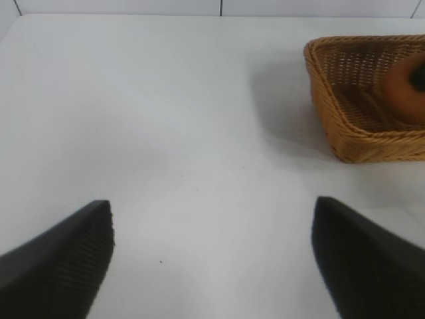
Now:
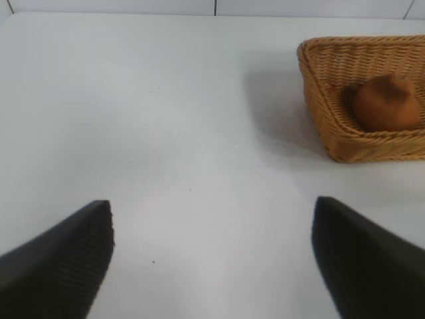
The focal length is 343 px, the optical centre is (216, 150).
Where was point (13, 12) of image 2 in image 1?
[21, 14]
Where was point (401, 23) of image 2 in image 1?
[408, 22]
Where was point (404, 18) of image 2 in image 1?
[411, 17]
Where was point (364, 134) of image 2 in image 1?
[372, 134]
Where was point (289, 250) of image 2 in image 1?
[296, 251]
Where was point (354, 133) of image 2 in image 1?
[362, 133]
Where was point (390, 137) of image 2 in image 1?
[398, 137]
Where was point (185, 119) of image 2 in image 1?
[191, 120]
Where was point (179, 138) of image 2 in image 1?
[185, 138]
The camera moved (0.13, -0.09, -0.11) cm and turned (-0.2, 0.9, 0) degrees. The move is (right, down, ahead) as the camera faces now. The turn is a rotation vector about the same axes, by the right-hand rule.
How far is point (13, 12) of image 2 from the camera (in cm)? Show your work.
Same point in image 1: (21, 14)
Lens distortion: small
Without the rotation = (21, 14) rotated by (0.2, -0.9, 0) degrees = (14, 11)
Shift in x = 14 - 13 = 1 px, too small to triangulate
Estimated depth: about 65.1 cm
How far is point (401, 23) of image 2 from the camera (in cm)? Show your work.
Same point in image 1: (408, 22)
Lens distortion: small
Without the rotation = (408, 22) rotated by (0.2, -0.9, 0) degrees = (401, 22)
Shift in y = 22 - 23 = -1 px, too small to triangulate
Estimated depth: about 68.9 cm
